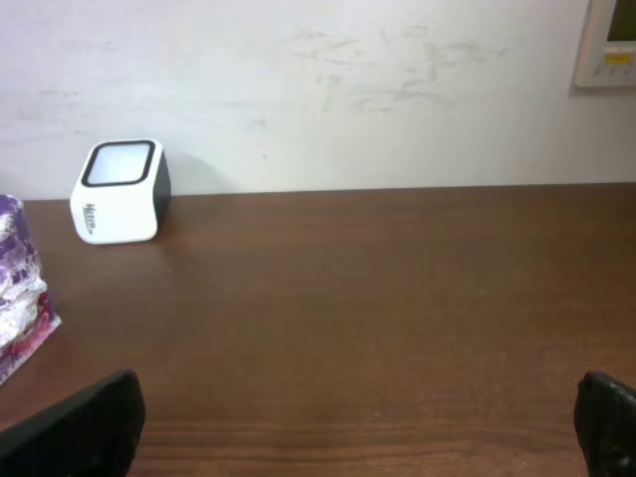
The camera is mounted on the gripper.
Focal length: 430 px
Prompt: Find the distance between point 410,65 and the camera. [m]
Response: Point 410,65 is at a depth of 0.544 meters.

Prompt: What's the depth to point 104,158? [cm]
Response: Measured from the camera, point 104,158 is 54.7 centimeters away.

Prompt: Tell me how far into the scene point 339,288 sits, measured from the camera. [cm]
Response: Point 339,288 lies at roughly 41.9 centimeters from the camera.

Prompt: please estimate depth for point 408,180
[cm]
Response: Point 408,180 sits 62.4 centimeters from the camera.

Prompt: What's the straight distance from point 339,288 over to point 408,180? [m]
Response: From point 339,288 to point 408,180 it is 0.269 meters.

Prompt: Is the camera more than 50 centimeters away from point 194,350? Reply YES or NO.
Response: NO

